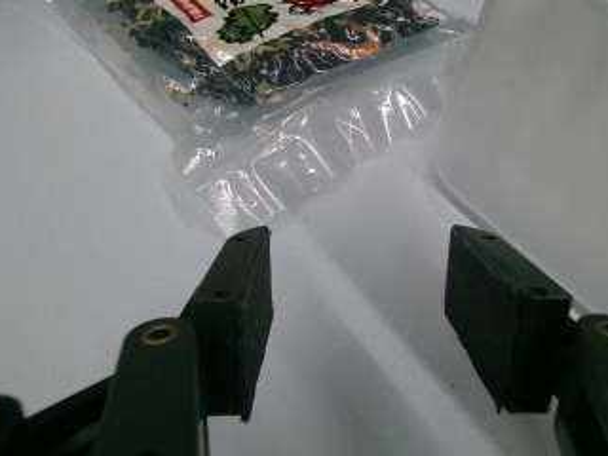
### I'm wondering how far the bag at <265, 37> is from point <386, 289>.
~13.9 cm

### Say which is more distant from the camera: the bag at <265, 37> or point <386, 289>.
The bag at <265, 37> is further.

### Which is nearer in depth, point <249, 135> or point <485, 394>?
Point <485, 394> is in front.

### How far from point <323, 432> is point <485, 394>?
roughly 5.2 cm

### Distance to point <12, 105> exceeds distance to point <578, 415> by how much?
I'd say 14.9 cm.

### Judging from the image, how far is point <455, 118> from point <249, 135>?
Close to 9.2 cm.

